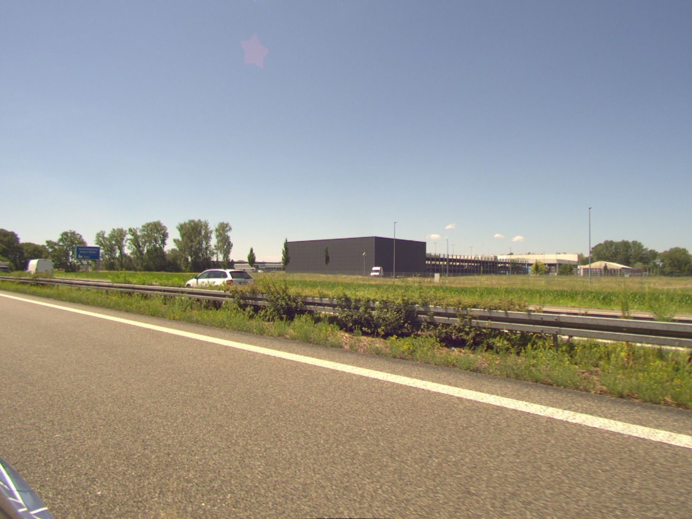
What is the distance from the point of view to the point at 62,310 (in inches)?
584

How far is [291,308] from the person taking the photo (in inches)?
416

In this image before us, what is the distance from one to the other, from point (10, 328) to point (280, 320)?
6.53 metres

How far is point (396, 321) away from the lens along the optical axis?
27.9ft

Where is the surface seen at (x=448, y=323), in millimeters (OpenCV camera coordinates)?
(1889, 1148, 7921)

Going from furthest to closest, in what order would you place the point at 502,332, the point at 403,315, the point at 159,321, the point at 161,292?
the point at 161,292 → the point at 159,321 → the point at 403,315 → the point at 502,332

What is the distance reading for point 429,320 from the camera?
8.17 m

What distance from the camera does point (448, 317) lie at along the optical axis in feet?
26.0

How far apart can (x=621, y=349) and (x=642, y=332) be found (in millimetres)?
1096

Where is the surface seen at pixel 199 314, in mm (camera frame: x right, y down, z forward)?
(-4147, 1506, 12227)

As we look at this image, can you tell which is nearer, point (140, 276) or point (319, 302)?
point (319, 302)

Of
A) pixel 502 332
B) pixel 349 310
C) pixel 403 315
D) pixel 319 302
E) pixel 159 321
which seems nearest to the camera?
pixel 502 332

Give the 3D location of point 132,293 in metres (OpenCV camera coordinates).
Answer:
(-8.55, 1.33, 17.25)

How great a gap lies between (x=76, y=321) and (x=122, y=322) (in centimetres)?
162

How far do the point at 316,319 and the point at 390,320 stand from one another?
252 centimetres

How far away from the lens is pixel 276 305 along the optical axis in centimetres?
1083

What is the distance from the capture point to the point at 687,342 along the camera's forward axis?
5.59 meters

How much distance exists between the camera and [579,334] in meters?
6.40

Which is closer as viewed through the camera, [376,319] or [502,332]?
[502,332]

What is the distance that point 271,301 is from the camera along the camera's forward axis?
35.5ft

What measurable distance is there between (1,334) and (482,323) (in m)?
10.2

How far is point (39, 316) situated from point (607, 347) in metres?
14.8

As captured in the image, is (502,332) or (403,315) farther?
(403,315)
